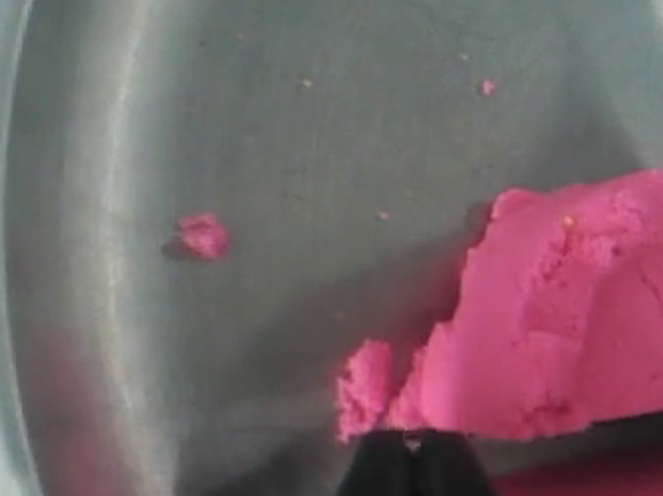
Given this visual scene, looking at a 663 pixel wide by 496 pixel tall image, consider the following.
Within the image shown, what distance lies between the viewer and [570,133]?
169 mm

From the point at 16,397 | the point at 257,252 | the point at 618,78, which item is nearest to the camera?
the point at 16,397

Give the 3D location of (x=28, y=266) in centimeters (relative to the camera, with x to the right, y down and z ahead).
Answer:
(-3.9, 0.2, 13.0)

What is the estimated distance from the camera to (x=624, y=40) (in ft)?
0.579

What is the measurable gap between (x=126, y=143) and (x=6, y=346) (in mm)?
34

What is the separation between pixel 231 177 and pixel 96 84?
0.91 inches

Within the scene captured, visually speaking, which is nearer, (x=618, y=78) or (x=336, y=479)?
(x=336, y=479)

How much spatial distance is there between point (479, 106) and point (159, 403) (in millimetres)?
72

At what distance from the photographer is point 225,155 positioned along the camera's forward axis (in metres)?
0.149

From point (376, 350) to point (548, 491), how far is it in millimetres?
33

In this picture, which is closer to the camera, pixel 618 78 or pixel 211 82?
pixel 211 82

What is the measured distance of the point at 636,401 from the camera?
0.129 metres

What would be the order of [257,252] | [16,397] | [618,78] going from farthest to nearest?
[618,78] → [257,252] → [16,397]

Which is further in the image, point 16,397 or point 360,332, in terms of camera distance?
point 360,332

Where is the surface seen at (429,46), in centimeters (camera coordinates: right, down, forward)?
(1.7, -3.4, 16.4)

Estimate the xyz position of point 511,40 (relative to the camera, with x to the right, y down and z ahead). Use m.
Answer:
(0.031, -0.036, 0.169)

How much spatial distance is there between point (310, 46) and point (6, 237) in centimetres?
5.7

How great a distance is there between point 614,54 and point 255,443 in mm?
95

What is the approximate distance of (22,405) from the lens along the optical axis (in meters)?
0.126

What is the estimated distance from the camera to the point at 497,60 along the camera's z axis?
168 mm

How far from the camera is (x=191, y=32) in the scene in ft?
0.492

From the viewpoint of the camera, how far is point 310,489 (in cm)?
14.3

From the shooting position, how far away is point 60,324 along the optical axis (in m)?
0.132
